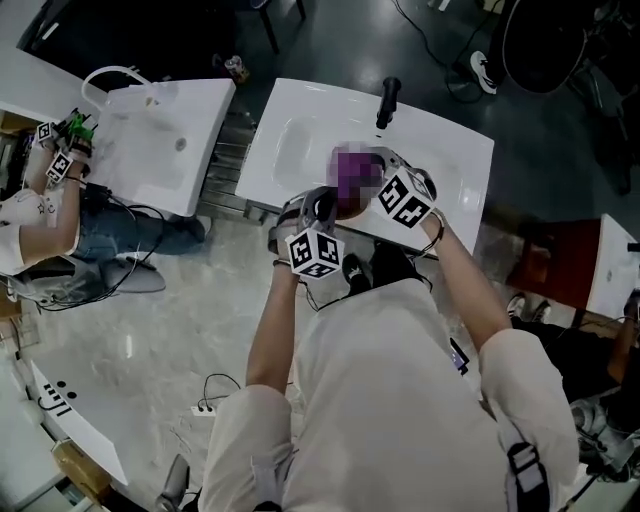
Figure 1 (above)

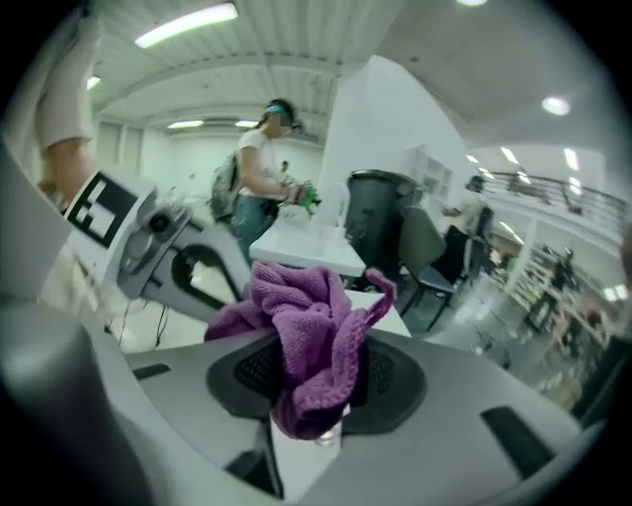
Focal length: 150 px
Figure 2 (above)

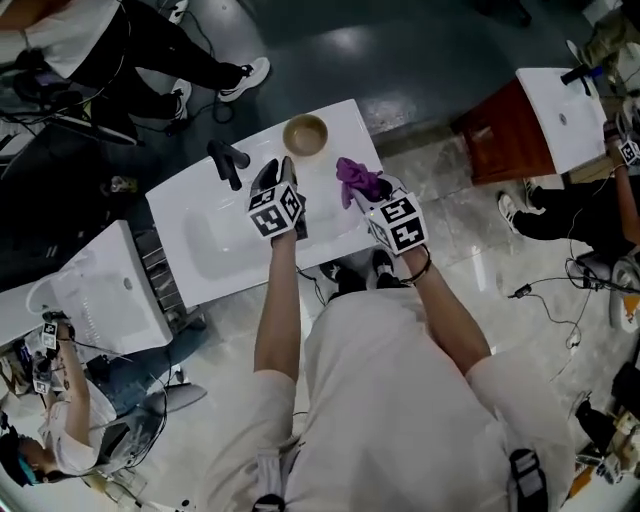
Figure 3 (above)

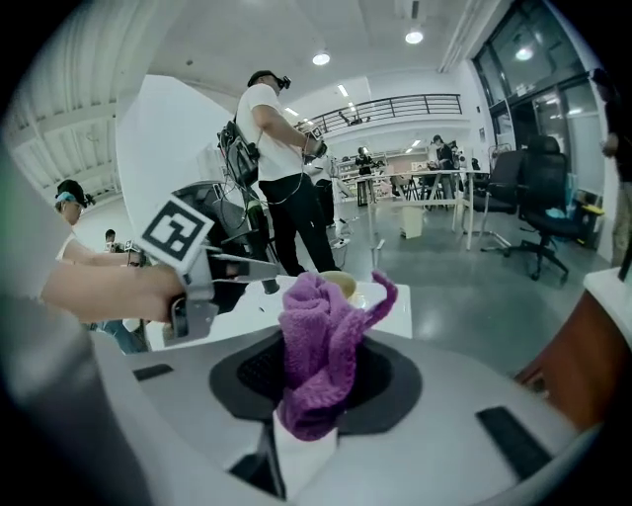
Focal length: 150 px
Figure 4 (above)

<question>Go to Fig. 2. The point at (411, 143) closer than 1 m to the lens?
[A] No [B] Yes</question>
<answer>[A]</answer>
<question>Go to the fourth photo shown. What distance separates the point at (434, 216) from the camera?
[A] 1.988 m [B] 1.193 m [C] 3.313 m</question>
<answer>[A]</answer>
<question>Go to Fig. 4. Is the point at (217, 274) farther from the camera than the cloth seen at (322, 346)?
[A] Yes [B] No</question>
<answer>[A]</answer>
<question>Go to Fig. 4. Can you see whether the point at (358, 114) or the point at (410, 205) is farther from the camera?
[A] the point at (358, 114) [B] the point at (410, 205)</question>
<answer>[A]</answer>
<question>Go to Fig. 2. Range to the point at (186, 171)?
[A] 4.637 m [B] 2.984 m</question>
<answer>[B]</answer>
